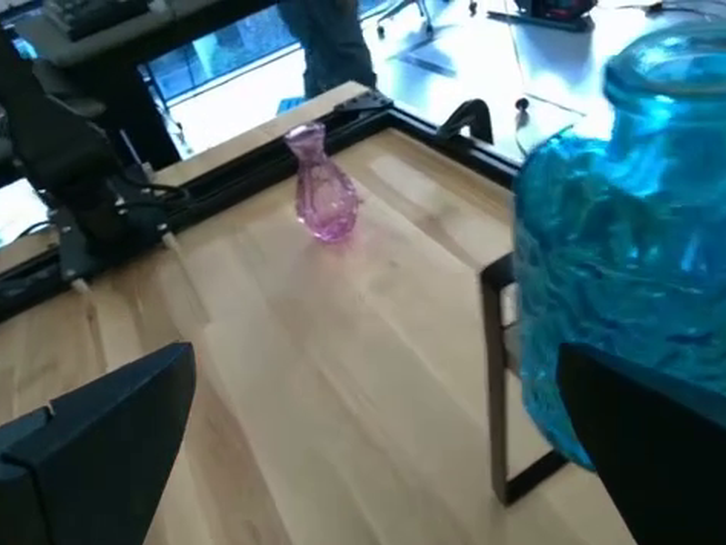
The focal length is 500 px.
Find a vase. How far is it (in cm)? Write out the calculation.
Position in the image: (328, 201)
Endpoints: (314, 122), (332, 240)
Apparent span = √((332 - 314)² + (240 - 122)²) = 119 px
Actual span ≈ 11.3 cm
Depth = focal length × actual span / apparent span = 500 × 11.3 / 119 = 47.5 cm
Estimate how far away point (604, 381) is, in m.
0.092
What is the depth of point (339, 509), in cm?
29.9
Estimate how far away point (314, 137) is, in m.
0.435
